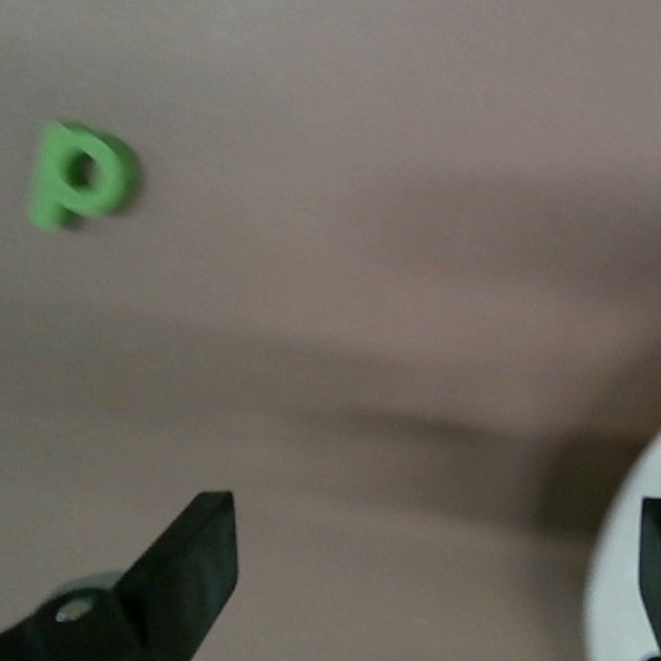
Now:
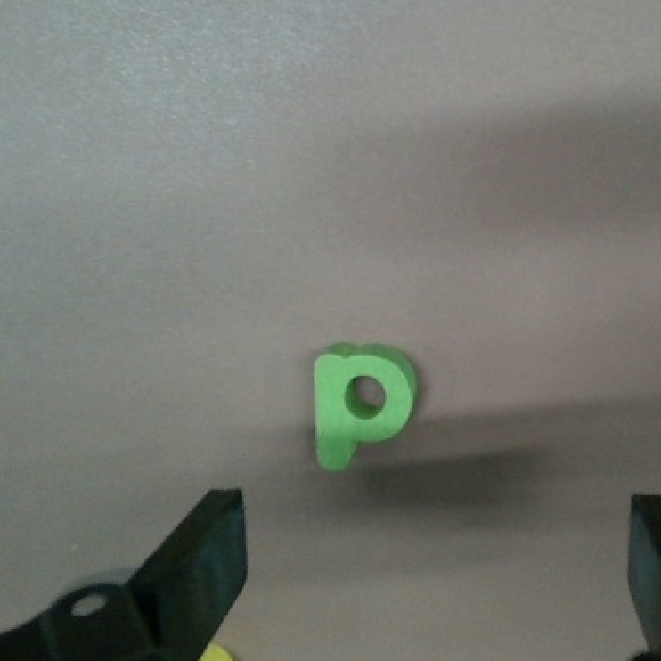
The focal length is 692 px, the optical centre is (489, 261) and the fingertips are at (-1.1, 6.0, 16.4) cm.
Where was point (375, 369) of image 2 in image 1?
[98, 153]
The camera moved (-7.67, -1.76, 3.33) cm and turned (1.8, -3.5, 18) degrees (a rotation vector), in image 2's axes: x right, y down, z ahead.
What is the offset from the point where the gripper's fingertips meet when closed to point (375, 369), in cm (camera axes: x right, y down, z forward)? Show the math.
In image 1: (98, 153)
Lens distortion: small
Corrected for the turn = (98, 153) rotated by (-1.8, 3.5, -18) degrees = (142, 293)
Disparity in x = 142 - 375 = -233 px
Pixels from centre = 142 - 489 = -347 px
Depth = (focal length × move right - pixels from centre × move ahead) / disparity = (692 × (-7.67) - (-347) × 3.33) / (-233) = (-5307.64 - (-1155.51)) / (-233) = -4152.13 / (-233) = 17.8 cm
Right of the camera = (x - centre x) × depth / focal length = (375 - 489) × 17.8 / 692 = -2.9 cm
Down from the camera = (y - centre y) × depth / focal length = (369 - 261) × 17.8 / 692 = 2.8 cm
From the fingertips = (right, down, depth) - fingertips = (-2.9, 2.8, 17.8) - (-1.1, 6.0, 16.4) = (-1.8, -3.2, 1.4) cm
Between the fingers? no
